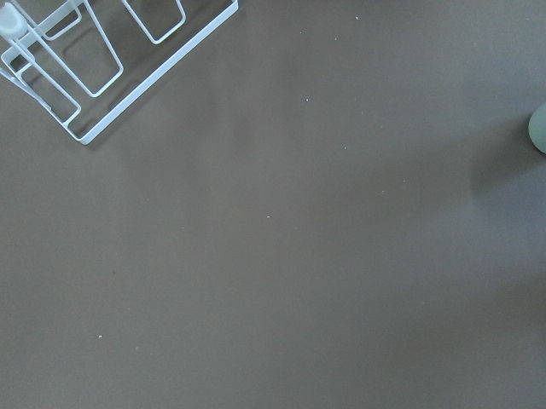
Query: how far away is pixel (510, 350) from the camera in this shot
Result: roughly 38.8 cm
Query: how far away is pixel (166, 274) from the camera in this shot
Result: roughly 39.5 cm
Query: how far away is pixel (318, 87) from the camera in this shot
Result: roughly 42.5 cm
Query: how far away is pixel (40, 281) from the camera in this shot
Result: roughly 39.3 cm
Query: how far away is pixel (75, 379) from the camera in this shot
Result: roughly 38.0 cm
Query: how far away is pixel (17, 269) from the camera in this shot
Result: roughly 39.5 cm
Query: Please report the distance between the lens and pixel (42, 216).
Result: roughly 40.2 cm
